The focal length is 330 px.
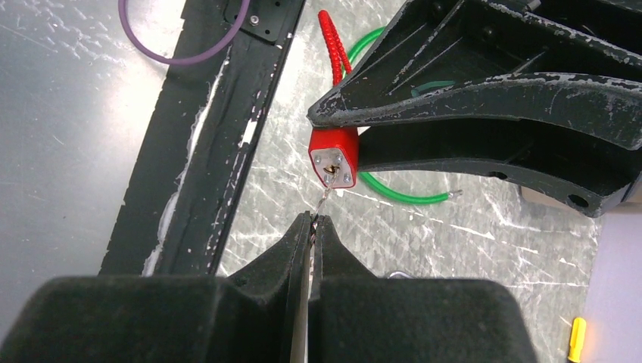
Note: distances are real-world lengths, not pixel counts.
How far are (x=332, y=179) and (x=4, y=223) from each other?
38.4 cm

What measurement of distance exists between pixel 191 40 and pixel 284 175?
0.200 metres

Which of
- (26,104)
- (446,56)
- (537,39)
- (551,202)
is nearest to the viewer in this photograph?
(537,39)

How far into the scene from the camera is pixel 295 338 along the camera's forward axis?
0.071 m

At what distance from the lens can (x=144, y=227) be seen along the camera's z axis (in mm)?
382

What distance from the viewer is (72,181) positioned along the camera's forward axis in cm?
35.8

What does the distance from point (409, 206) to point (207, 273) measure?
0.305m

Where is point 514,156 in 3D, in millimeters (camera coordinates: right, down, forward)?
(80, -10, 140)

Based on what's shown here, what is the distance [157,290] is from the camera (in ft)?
0.107

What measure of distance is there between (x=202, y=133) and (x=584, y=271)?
29.71 inches

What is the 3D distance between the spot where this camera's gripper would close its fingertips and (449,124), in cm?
8.0

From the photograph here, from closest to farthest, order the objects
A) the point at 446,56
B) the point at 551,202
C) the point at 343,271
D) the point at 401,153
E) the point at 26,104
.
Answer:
the point at 343,271
the point at 446,56
the point at 401,153
the point at 26,104
the point at 551,202

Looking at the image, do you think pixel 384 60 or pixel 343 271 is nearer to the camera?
pixel 343 271

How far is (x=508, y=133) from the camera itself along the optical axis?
144 millimetres

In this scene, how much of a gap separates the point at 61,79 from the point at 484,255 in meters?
0.644

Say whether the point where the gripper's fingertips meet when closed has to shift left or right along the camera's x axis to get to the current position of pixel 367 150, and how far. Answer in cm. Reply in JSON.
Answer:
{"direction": "right", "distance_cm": 2.7}

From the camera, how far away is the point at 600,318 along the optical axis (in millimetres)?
623

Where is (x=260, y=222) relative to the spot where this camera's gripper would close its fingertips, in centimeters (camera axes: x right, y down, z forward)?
(-8.1, 3.8, 28.3)

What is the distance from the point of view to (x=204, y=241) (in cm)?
40.9

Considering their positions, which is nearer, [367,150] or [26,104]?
[367,150]

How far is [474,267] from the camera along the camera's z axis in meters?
0.556

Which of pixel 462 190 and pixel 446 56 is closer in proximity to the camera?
pixel 446 56

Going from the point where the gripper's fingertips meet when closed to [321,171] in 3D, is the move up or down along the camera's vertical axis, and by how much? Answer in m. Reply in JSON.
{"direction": "up", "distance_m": 0.023}

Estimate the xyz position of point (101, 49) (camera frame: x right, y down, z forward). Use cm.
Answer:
(-25.3, -14.6, 36.4)

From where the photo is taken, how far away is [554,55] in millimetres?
106

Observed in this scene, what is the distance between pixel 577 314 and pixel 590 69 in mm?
753

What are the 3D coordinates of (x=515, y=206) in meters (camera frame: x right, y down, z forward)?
(0.336, 0.047, 0.583)
